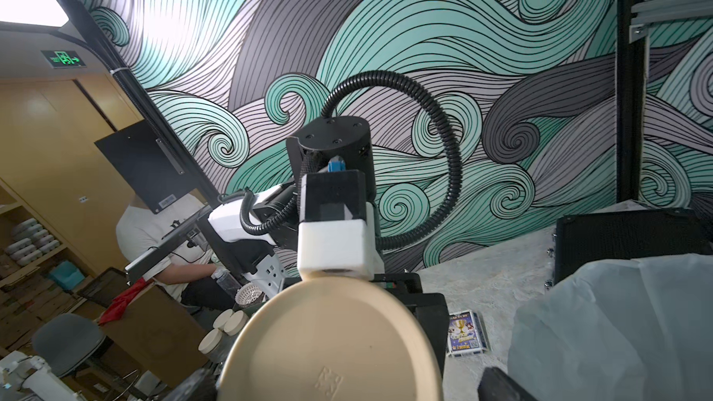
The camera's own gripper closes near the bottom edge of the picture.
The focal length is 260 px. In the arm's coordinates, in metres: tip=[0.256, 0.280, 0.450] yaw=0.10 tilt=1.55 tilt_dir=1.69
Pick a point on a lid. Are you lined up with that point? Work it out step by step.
Lid: at (330, 399)
Spot straight below the gripper: (345, 383)
Error right in the picture ≈ -0.004 m
Error up in the picture ≈ -0.006 m
Picture right, in the arm's axes = (cos(yaw), sin(yaw)) = (cos(0.10), sin(0.10)) = (0.995, 0.100)
Picture up, in the arm's axes = (-sin(yaw), cos(yaw)) = (-0.100, 0.995)
Move = error right * picture right + error up * picture up = -0.004 * (0.995, 0.100) + (-0.006) * (-0.100, 0.995) = (-0.003, -0.006) m
Goal = tip + move = (0.256, 0.280) + (-0.003, -0.006) = (0.253, 0.274) m
Length of the move = sqrt((-0.003)^2 + (-0.006)^2) = 0.007 m
Lined up (within 0.02 m)? 0.007 < 0.02, so yes
